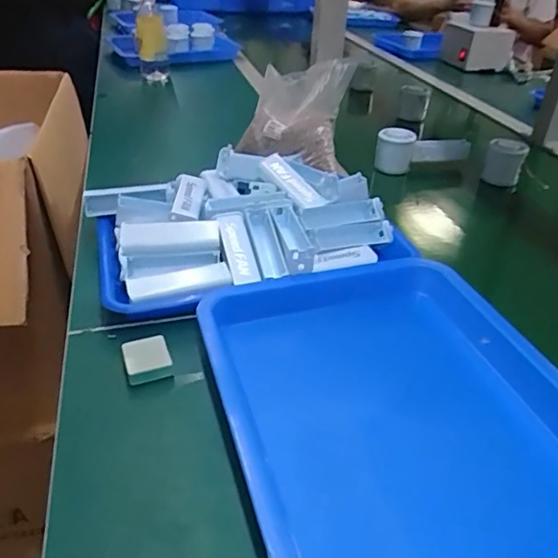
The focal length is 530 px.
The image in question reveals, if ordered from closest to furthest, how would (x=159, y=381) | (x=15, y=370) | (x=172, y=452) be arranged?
(x=172, y=452), (x=159, y=381), (x=15, y=370)

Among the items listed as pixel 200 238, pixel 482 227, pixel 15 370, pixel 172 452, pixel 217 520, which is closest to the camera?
pixel 217 520

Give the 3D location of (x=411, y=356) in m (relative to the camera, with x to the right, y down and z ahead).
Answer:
(0.129, 0.075, 0.514)

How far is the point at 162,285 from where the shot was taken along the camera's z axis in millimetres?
511

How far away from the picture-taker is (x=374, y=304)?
20.89 inches

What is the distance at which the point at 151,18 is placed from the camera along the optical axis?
126.6 centimetres

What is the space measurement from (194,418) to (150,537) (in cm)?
9.1

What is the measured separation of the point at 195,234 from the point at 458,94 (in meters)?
1.045

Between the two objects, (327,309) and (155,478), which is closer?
(155,478)

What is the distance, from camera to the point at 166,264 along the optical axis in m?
0.543

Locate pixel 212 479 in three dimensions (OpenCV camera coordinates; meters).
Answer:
(-0.047, 0.141, 0.370)

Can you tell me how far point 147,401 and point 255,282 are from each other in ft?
0.505

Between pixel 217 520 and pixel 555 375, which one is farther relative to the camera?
pixel 555 375

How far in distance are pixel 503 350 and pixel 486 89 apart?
4.291ft

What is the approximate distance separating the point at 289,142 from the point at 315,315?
315 millimetres

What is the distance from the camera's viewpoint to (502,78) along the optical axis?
148.3cm

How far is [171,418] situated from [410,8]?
87.40 inches

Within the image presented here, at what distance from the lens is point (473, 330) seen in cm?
48.4

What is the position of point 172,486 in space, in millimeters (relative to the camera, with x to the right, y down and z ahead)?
(-75, 146, 370)

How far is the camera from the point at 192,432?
40.1 centimetres

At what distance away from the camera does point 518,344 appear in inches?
17.89

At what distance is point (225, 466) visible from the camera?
0.376m

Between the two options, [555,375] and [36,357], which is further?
[36,357]
